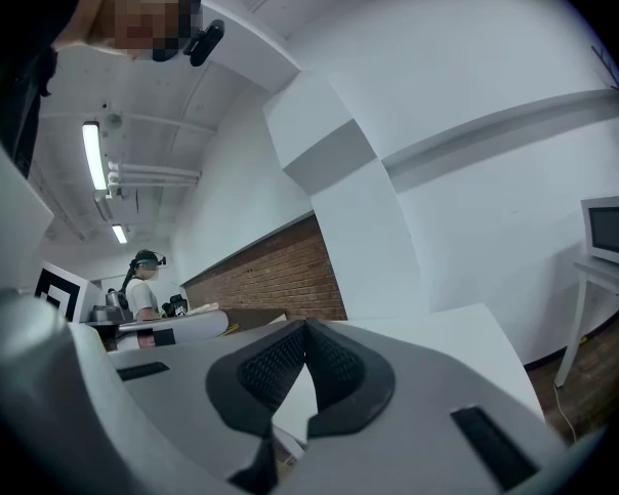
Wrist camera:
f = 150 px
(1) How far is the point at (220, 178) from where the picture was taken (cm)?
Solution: about 146.6 cm
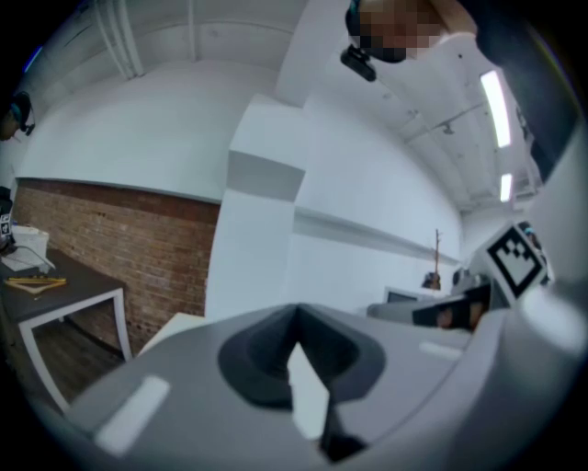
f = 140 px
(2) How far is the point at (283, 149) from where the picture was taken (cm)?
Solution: about 65.2 cm
